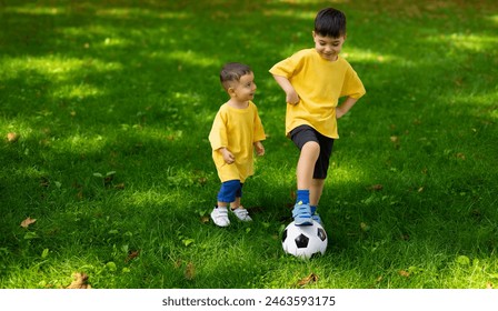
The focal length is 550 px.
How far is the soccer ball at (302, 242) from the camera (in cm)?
404.7
